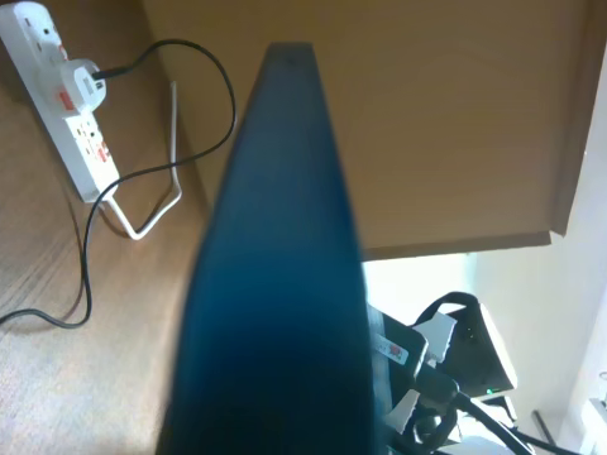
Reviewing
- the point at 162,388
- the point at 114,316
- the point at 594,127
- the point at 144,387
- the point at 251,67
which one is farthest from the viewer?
the point at 594,127

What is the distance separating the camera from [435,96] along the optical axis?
0.791 metres

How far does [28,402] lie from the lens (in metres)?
0.344

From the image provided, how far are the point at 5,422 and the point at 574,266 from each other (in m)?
3.466

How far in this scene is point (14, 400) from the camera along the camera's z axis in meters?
0.330

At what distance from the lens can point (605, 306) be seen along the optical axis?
3.077 m

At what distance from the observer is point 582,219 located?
110.33 inches

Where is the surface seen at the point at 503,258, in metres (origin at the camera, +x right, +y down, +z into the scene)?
(1.453, 0.225, 2.993)

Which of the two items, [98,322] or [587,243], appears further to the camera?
[587,243]

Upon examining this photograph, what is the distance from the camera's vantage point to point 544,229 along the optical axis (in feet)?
3.088

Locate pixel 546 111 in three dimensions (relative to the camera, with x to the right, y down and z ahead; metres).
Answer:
(0.472, -0.224, 0.799)

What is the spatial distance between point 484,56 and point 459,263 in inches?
82.79

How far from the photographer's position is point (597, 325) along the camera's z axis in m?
3.198

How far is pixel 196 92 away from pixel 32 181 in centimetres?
48.3

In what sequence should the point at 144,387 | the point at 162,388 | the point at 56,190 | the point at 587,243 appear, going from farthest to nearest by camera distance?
the point at 587,243 → the point at 162,388 → the point at 144,387 → the point at 56,190

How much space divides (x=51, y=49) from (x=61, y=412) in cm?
35.6

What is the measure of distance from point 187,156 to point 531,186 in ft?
2.396

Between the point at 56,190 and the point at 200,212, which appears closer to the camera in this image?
the point at 56,190

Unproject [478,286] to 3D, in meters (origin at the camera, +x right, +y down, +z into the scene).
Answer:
(1.324, 0.445, 3.119)

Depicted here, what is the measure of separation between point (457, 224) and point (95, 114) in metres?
0.763

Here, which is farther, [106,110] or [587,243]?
[587,243]

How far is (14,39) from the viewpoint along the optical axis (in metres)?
0.374

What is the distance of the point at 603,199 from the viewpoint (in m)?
2.719
